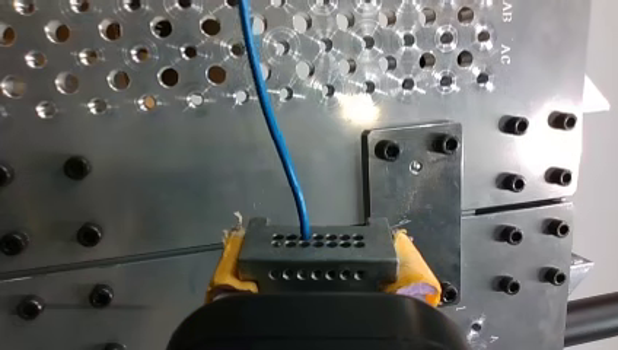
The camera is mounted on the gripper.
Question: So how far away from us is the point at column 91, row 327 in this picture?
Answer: 20.5 centimetres

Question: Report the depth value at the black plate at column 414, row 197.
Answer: 22.1 centimetres

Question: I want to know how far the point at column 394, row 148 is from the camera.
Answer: 21.1 centimetres

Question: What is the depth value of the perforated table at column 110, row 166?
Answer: 19.1 centimetres

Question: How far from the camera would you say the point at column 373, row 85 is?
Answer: 20.9 centimetres

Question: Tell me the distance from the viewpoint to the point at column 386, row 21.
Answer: 20.4 centimetres

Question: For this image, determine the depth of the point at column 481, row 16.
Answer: 21.3 centimetres

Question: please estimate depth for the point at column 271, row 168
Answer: 20.7 centimetres

